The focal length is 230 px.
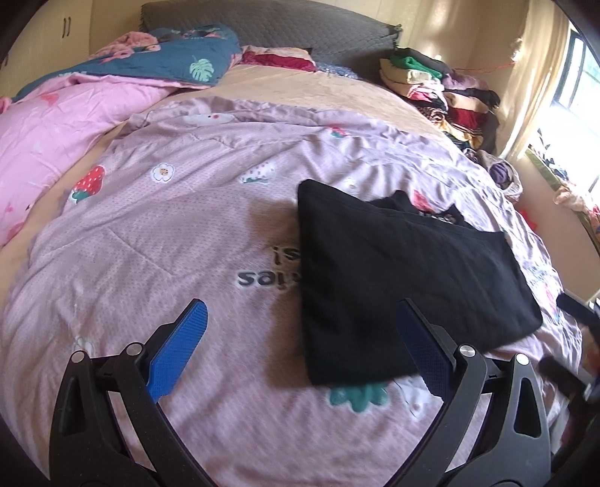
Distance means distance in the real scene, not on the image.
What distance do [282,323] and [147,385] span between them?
14.4cm

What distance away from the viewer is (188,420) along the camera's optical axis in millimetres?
116

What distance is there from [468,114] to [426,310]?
72.90 inches

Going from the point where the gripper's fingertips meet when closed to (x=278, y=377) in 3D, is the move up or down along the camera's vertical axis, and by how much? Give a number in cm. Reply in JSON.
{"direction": "down", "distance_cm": 7.5}

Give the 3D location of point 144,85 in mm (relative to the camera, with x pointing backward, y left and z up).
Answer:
(-436, 440, 436)

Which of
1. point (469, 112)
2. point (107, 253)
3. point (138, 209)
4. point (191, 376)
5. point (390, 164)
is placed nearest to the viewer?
point (191, 376)

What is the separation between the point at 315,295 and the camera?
191 millimetres

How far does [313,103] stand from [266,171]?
19.42 inches

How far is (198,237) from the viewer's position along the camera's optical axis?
0.746ft

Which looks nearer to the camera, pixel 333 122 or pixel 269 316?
pixel 269 316

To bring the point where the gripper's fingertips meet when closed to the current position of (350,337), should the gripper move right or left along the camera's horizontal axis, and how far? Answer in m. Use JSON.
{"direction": "right", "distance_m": 0.041}

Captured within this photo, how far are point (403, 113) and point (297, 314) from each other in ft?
3.63

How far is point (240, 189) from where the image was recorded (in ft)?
0.93

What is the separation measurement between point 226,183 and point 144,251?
0.455 ft

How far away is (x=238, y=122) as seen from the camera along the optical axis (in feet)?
1.29

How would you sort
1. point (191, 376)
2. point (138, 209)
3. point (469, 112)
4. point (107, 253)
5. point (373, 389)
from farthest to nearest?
point (469, 112) → point (138, 209) → point (107, 253) → point (373, 389) → point (191, 376)

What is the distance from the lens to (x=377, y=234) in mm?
249

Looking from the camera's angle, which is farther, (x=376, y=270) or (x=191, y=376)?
(x=376, y=270)

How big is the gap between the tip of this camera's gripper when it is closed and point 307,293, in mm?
65

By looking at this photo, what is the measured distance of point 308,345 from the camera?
6.46 inches

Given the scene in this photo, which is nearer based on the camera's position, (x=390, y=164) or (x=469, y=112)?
(x=390, y=164)

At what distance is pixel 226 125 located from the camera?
15.03 inches

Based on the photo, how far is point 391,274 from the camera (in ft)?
0.72

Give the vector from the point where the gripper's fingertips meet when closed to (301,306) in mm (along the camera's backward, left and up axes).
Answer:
(-60, -2, -23)

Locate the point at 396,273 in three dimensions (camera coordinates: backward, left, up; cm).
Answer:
(-22.2, -10.0, -3.5)

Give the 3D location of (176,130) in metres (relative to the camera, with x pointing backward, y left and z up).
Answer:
(-0.347, 0.225, 0.199)

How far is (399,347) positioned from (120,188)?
1.244 feet
